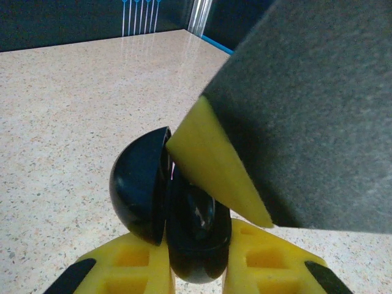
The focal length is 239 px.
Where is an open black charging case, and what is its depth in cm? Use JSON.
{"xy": [139, 190], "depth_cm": 6.3}
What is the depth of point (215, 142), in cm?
5.1
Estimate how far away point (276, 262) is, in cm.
6.5
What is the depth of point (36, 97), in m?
0.353
